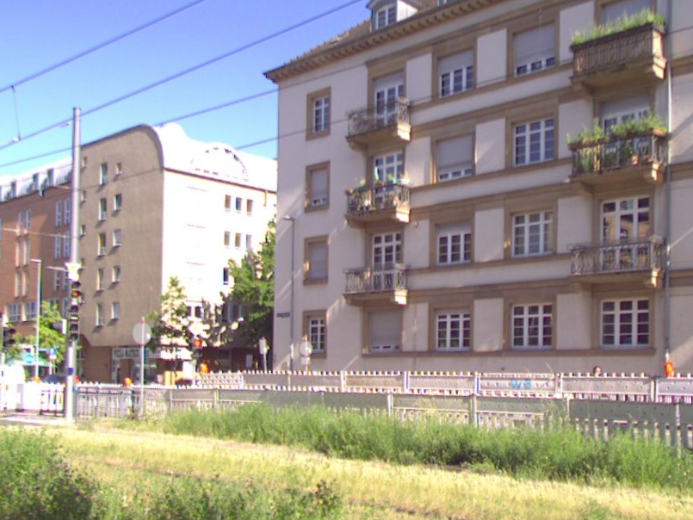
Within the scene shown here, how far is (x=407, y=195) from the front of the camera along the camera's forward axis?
3411 cm

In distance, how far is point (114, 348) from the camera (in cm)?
6723

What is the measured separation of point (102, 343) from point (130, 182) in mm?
12189

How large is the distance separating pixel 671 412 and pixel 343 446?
19.0 ft

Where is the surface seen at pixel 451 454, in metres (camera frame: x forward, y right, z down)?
(13.62, 1.70, 3.06)

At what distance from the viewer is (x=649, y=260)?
3020 cm

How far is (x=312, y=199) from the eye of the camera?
128 ft

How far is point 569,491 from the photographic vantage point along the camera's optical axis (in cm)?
1051

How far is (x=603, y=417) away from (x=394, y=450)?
369cm

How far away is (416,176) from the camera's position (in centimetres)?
3396

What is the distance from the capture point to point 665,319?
25397mm

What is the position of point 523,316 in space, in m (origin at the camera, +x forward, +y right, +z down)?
(29.55, 6.20, 1.91)

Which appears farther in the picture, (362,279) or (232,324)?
(232,324)

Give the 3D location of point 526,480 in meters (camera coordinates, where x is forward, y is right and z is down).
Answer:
(11.65, 2.52, 3.00)

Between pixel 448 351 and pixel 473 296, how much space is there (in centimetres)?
238

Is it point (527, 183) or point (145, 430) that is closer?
point (145, 430)

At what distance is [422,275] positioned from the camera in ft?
109

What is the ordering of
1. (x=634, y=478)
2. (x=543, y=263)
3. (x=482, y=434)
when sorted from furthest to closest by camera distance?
(x=543, y=263) → (x=482, y=434) → (x=634, y=478)

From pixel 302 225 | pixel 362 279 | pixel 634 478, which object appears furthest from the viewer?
pixel 302 225

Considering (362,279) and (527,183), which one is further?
(362,279)

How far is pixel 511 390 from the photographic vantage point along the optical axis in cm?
1849

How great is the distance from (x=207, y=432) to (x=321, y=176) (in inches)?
789

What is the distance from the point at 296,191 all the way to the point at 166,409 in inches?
653
